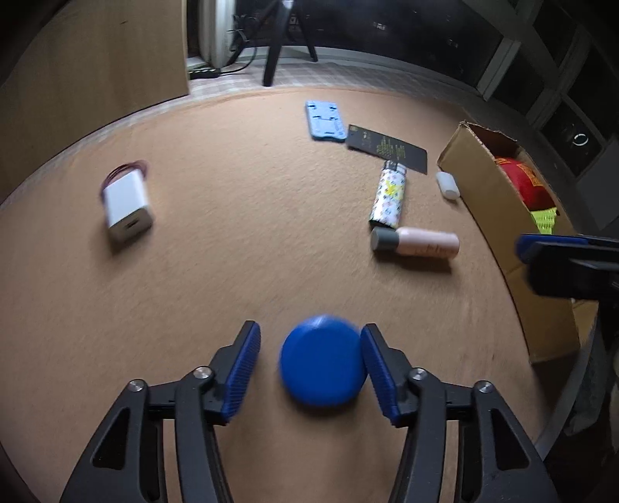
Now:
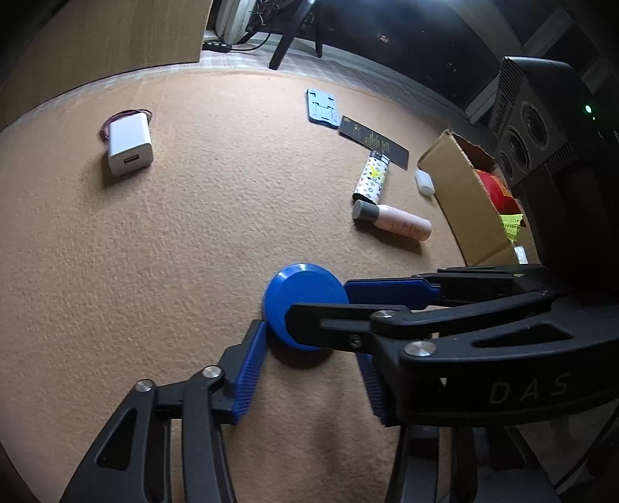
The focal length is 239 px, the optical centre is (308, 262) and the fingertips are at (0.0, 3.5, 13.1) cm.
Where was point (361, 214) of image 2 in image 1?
[380, 244]
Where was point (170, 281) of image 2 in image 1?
[189, 347]
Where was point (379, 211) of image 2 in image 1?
[399, 237]
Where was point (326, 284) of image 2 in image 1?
[341, 340]
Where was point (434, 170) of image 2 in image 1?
[456, 170]
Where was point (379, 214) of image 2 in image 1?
[399, 240]
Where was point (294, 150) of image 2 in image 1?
[300, 179]
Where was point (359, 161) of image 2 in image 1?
[372, 176]
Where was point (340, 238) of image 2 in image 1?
[358, 276]
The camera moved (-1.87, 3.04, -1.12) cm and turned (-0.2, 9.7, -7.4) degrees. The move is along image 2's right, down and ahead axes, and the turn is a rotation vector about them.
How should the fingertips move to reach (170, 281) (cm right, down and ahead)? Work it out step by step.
Match in image 1: (189, 347)
Lens distortion: too large to triangulate
Depth ≈ 12.7 cm
Right of the camera ≈ -8.4 cm
Down from the camera ≈ 1.2 cm
Offset = (right, down, depth) - fingertips = (-8.4, 1.2, 12.7) - (0.0, 3.5, 13.1) = (-8.4, -2.3, -0.4) cm
Between the fingers? no
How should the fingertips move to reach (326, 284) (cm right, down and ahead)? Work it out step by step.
Match in image 1: (341, 340)
Lens distortion: small
With the camera's turn undone = (341, 340) rotated by (0.2, -9.7, 7.4) degrees = (290, 340)
Shift in y = 340 - 284 = 56 px
Pixels from centre = 340 - 262 = 78 px
Depth = (focal length · move down - pixels from centre · move ahead) / shift = (239 · 3.04 - 78 · (-1.12)) / 56 = (726.56 - (-87.36)) / 56 = 813.92 / 56 = 14.5 cm
Right of the camera = (x - centre x) · depth / focal length = (326 - 308) · 14.5 / 239 = 1.1 cm
Down from the camera = (y - centre y) · depth / focal length = (284 - 262) · 14.5 / 239 = 1.3 cm
Offset = (right, down, depth) - fingertips = (1.1, 1.3, 14.5) - (0.0, 3.5, 13.1) = (1.1, -2.2, 1.4) cm
Between the fingers? no
